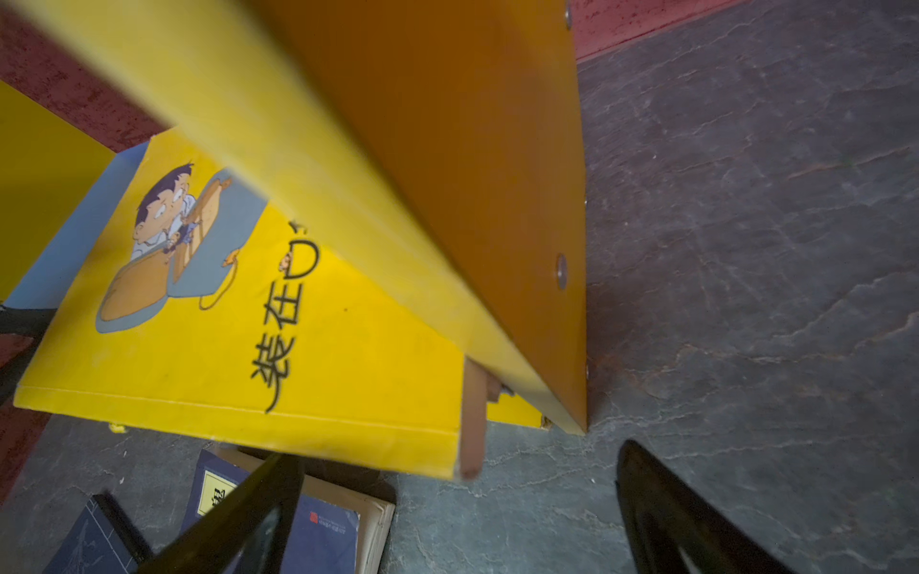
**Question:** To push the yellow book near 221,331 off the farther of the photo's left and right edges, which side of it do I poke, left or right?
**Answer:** left

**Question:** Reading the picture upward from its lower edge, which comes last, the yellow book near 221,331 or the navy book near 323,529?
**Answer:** the yellow book

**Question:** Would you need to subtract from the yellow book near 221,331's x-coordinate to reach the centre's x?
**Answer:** no

